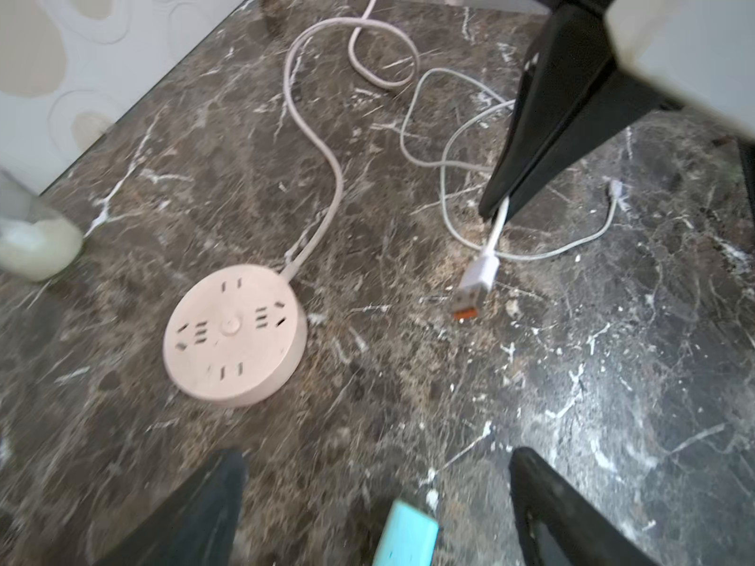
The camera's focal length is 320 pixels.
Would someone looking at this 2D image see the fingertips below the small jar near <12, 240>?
Yes.
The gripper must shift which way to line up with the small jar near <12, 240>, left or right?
Confirmed: left.
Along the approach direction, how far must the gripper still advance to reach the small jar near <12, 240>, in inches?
I'd say 7.7 inches.
